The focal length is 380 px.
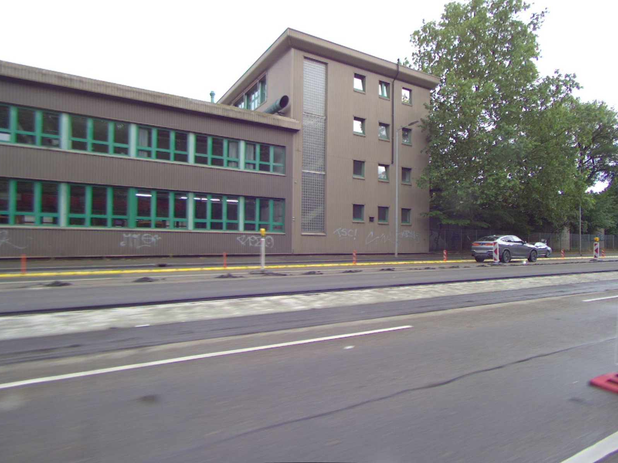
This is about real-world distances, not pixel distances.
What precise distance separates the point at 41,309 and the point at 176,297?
246 centimetres

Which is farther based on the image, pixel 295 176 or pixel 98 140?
pixel 295 176

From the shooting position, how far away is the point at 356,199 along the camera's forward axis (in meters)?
32.8

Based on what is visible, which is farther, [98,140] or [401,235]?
[401,235]

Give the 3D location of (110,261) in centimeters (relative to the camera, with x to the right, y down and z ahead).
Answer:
(-1085, 157, 2083)

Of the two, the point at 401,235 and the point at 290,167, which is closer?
the point at 290,167

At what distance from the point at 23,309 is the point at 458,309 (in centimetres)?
845

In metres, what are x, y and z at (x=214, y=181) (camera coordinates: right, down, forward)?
(-6.56, -3.33, 26.57)

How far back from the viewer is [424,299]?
30.0 feet

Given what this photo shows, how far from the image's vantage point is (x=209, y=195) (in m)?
26.5

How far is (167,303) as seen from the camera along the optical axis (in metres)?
8.23

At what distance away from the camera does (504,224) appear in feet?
155

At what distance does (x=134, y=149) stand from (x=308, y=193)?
12924mm

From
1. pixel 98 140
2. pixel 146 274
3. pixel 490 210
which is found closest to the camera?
pixel 146 274

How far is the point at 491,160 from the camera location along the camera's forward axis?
3343 cm

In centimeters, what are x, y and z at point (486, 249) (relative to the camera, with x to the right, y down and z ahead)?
(1046, 100, 2233)

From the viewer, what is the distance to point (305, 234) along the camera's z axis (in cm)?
3019

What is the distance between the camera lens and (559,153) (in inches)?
1457

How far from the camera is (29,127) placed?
2602 centimetres

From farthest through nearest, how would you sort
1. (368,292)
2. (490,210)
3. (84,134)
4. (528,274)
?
(490,210)
(84,134)
(528,274)
(368,292)

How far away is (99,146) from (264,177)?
40.4 feet

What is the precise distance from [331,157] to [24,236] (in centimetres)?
2133

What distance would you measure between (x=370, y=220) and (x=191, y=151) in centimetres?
1597
